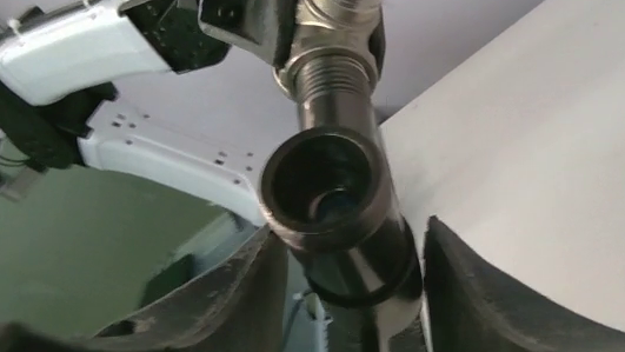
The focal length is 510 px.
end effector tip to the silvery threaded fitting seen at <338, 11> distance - 6 cm
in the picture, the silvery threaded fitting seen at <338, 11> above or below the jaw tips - above
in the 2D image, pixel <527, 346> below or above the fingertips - below
